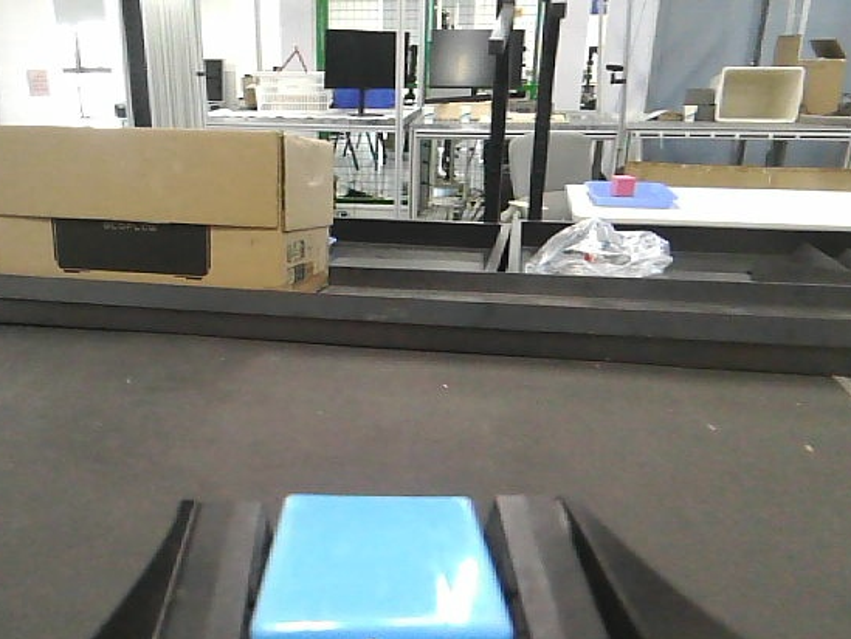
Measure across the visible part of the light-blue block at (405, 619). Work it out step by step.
Actual size ≈ 2.9 cm
Opposite edges: (251, 619), (510, 619)
Size in pixels = 510 − 251 = 259 px
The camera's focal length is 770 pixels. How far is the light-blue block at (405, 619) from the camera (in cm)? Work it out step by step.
Depth = focal length × actual size ÷ size in pixels = 770 × 2.9 ÷ 259 = 8.6 cm
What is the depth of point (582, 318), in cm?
97.1
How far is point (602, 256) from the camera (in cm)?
162.0
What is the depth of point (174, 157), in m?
1.036
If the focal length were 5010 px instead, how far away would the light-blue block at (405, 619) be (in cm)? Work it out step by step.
Depth = focal length × actual size ÷ size in pixels = 5010 × 2.9 ÷ 259 = 56.1 cm
